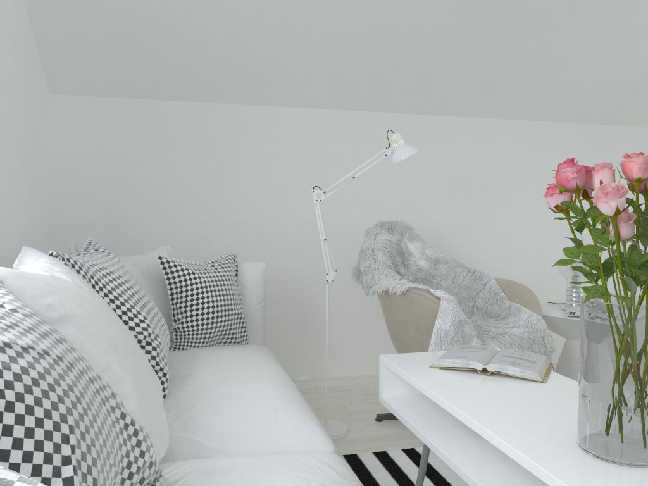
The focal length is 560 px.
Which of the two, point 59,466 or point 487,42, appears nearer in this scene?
point 59,466

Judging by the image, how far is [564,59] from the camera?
127 inches

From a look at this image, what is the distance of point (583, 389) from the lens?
3.68ft

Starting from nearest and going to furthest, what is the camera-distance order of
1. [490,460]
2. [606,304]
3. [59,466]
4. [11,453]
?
[11,453]
[59,466]
[606,304]
[490,460]

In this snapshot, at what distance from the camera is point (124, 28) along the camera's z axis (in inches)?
105

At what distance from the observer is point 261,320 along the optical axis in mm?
2592

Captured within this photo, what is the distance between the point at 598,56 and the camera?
3.24 m

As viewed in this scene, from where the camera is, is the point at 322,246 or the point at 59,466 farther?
the point at 322,246

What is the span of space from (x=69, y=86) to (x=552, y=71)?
107 inches

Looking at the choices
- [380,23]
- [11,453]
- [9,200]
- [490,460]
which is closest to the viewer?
[11,453]

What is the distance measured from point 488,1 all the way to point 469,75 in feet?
1.66

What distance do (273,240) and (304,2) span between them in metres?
1.31

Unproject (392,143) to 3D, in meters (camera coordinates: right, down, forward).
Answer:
(0.32, -0.46, 2.61)

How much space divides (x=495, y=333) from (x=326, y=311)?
0.74 meters

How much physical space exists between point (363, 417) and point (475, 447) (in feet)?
4.35

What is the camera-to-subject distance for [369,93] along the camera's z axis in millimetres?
3273

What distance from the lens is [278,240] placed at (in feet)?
10.9

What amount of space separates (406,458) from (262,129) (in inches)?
76.7

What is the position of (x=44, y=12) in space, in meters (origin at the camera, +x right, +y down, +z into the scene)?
(-1.27, -1.05, 2.54)

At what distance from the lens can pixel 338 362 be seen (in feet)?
11.3

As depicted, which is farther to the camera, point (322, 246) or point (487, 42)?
point (487, 42)

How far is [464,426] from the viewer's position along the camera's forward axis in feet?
5.36

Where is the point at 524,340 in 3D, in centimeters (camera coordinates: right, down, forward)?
(88, 43, 246)
